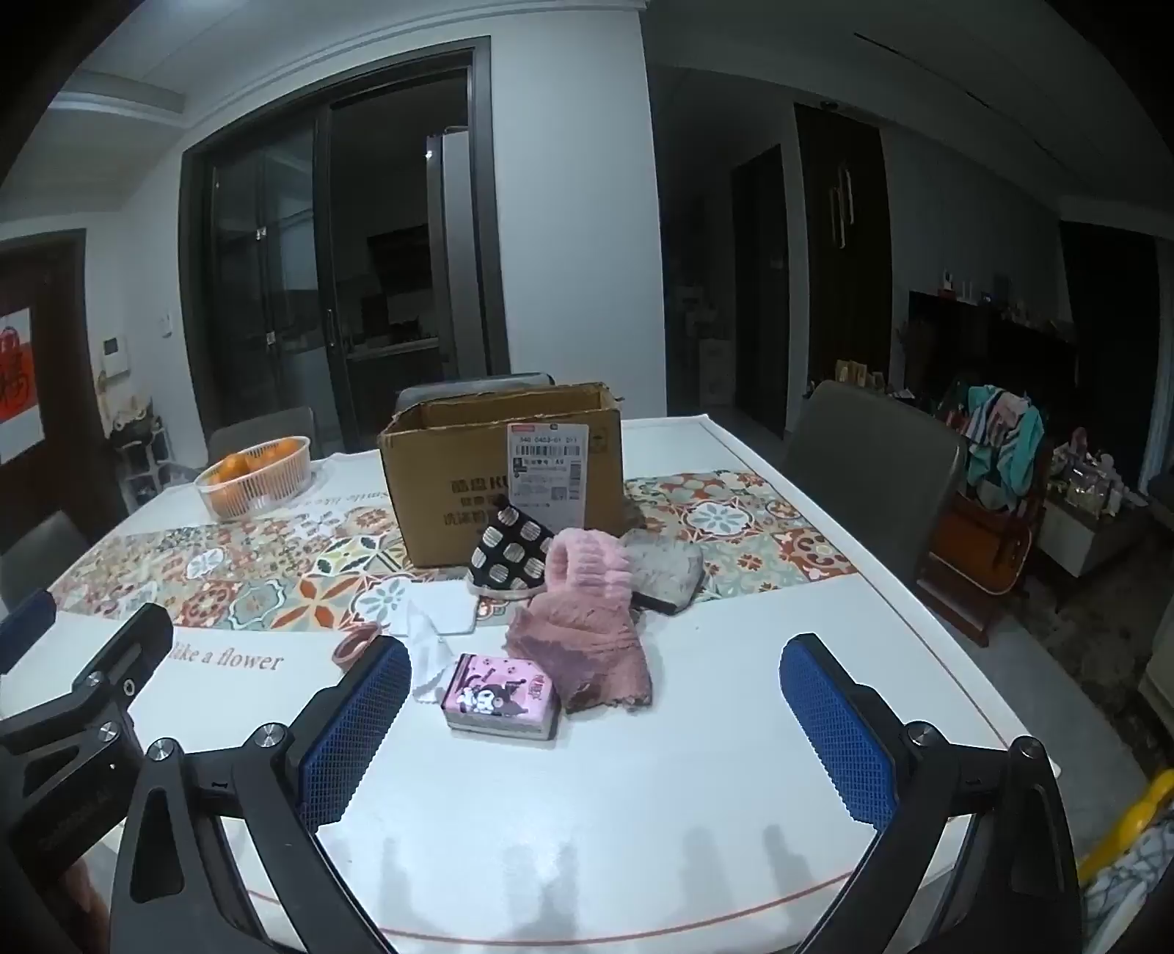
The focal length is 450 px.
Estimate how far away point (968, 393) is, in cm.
101.0
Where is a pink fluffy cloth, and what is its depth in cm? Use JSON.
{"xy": [580, 637], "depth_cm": 30.7}
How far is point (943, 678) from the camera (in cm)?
25.7
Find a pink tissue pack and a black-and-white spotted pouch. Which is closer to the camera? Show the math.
Pink tissue pack: at (495, 693), depth ~ 27.0 cm
Black-and-white spotted pouch: at (507, 564), depth ~ 39.7 cm
Comparison: 27.0 < 39.7
Closer: pink tissue pack
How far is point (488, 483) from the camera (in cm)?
41.8
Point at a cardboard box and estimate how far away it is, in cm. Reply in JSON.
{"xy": [446, 468], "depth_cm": 40.8}
